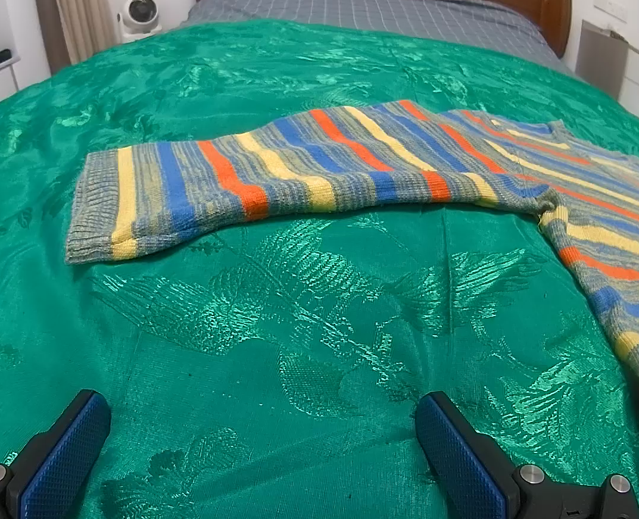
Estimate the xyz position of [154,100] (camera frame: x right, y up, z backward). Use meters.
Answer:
(-0.142, 0.147, -0.285)

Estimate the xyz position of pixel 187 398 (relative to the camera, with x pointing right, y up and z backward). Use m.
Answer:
(-0.035, -0.037, -0.089)

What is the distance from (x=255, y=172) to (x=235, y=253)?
0.062 m

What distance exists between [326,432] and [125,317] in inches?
2.90

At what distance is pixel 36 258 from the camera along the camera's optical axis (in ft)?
0.413

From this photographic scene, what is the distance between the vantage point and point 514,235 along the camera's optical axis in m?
0.159

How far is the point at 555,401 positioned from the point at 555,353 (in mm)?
19

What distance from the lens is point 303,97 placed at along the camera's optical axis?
273 mm

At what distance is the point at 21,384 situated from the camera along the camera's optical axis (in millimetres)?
81

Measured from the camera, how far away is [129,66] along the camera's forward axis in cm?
40.5

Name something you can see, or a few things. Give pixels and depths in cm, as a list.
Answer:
- green bedspread [253,348]: 10.4 cm

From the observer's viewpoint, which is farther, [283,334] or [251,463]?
[283,334]

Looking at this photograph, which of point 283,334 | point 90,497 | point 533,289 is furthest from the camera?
point 533,289

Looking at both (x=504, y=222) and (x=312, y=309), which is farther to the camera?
(x=504, y=222)

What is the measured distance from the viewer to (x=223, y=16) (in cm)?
107.5

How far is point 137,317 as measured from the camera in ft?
0.354

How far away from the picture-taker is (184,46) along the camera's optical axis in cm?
53.2

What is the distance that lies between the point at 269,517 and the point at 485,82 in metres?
0.543
